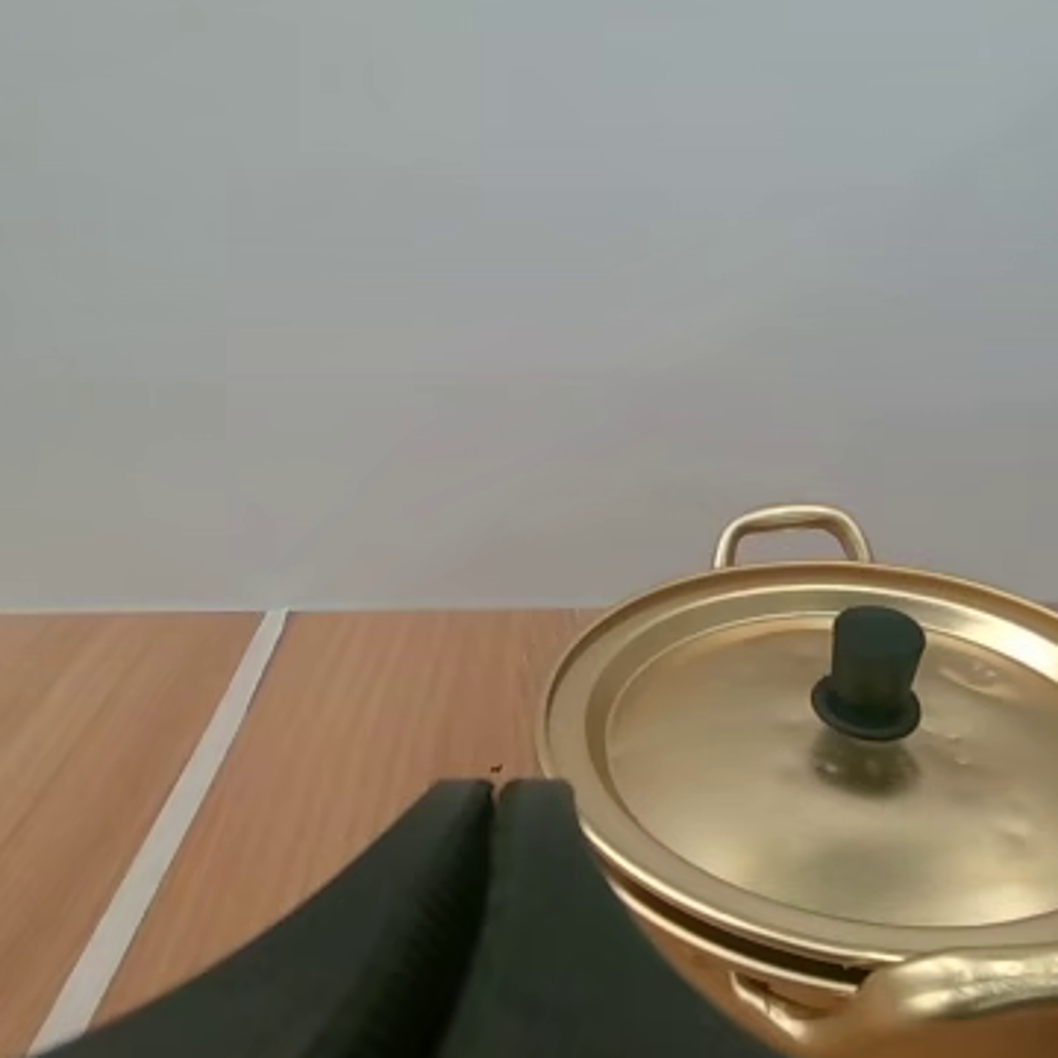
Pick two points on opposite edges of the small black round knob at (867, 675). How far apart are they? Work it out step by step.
True size ≈ 3.2 cm
Endpoints: (863, 739), (873, 607)
Apparent size = √((873 − 863)² + (739 − 607)²) = 132 px
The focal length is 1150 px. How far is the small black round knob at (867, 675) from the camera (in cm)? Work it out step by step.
Distance = focal length × true size / apparent size = 1150 × 3.2 / 132 = 27.9 cm
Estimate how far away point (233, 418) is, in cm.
46.2
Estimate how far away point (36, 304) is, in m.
0.44
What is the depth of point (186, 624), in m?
0.49
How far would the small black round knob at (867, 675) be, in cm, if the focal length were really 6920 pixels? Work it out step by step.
Distance = focal length × true size / apparent size = 6920 × 3.2 / 132 = 167.8 cm
